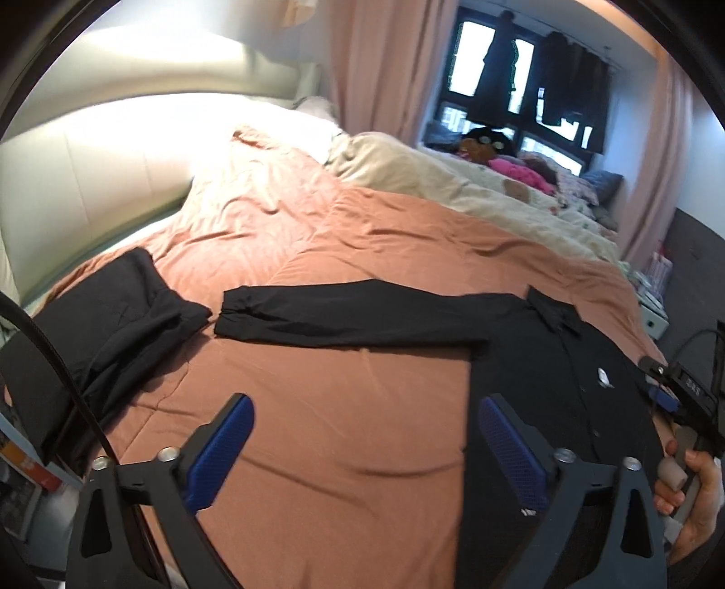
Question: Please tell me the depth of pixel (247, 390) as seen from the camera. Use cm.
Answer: 28.4 cm

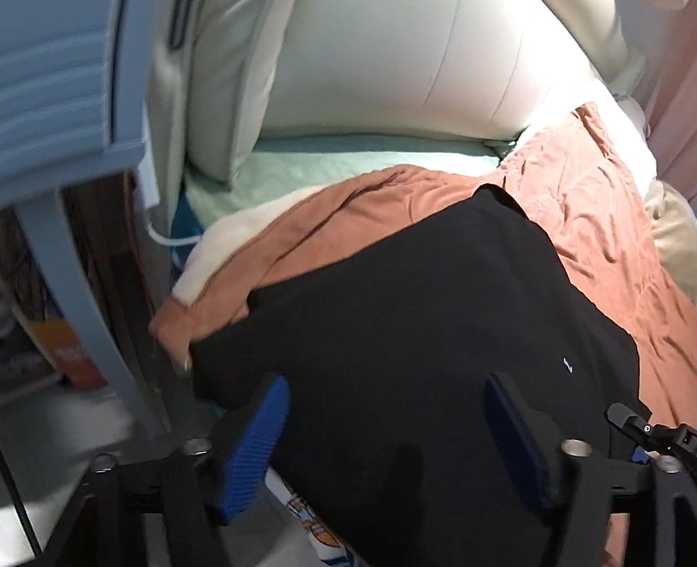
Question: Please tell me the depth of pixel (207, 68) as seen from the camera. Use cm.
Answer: 25.2 cm

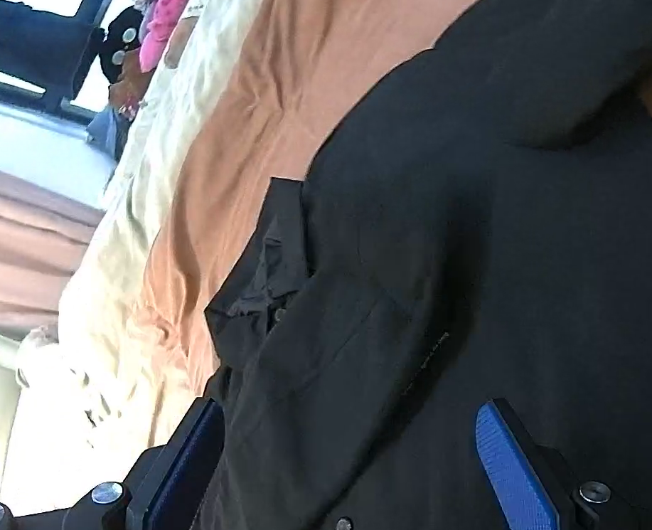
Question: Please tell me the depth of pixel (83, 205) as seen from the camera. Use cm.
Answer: 138.3 cm

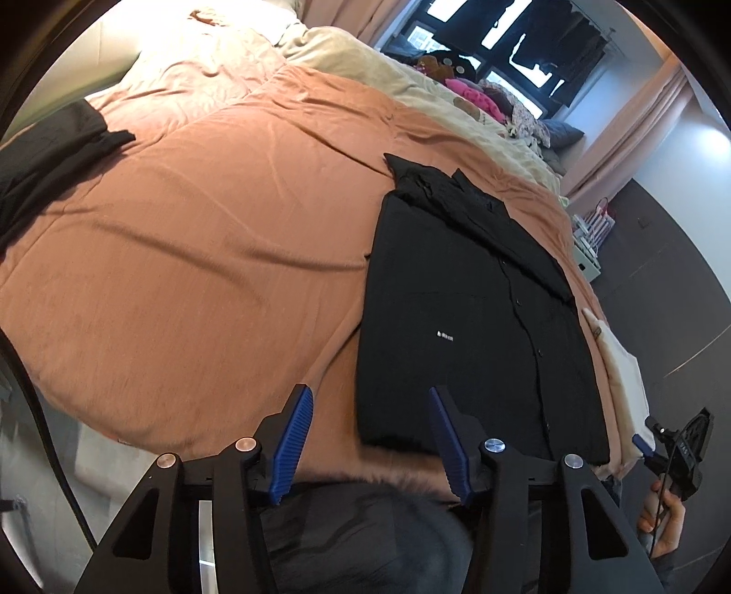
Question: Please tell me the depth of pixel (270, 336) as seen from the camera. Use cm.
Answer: 18.7 cm

